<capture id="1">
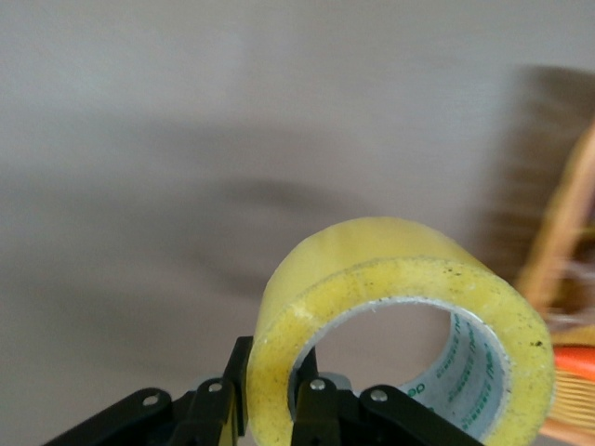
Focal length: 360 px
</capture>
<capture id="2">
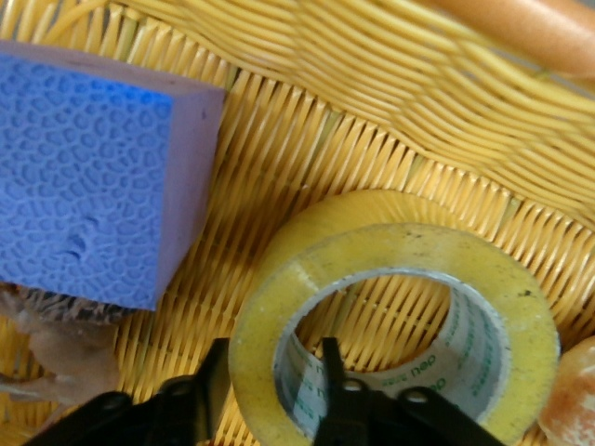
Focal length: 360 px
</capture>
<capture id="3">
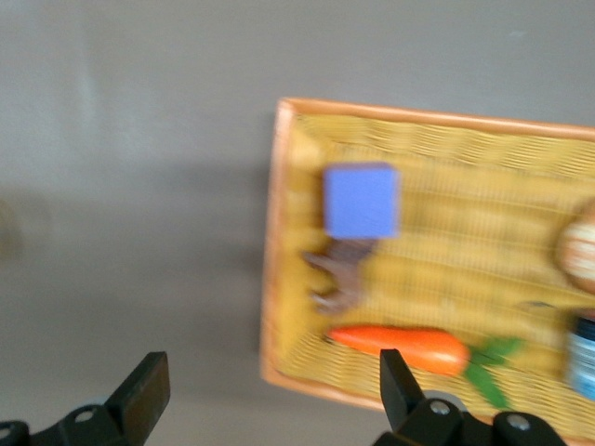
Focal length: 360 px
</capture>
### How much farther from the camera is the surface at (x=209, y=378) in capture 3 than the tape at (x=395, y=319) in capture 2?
281 millimeters

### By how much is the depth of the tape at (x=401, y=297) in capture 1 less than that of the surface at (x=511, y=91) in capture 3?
220 millimeters

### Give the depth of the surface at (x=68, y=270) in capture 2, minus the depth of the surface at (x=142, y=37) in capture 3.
-292 millimeters

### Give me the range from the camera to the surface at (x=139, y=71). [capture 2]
117 millimeters

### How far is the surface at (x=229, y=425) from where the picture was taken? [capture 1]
104 millimeters

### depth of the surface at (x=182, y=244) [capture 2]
124 millimeters

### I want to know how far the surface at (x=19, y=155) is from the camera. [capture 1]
348 millimeters

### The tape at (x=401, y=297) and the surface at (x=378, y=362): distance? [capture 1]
271 millimeters

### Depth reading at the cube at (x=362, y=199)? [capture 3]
317 millimeters

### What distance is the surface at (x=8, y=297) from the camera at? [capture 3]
482 millimeters

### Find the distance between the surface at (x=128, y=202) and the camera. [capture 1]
349 millimeters

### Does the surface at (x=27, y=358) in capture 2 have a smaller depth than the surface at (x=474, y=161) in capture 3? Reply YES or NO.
YES

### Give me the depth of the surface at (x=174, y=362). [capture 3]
458 millimeters

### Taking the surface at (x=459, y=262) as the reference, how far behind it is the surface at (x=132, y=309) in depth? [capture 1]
265 millimeters

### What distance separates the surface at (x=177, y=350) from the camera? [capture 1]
385 millimeters

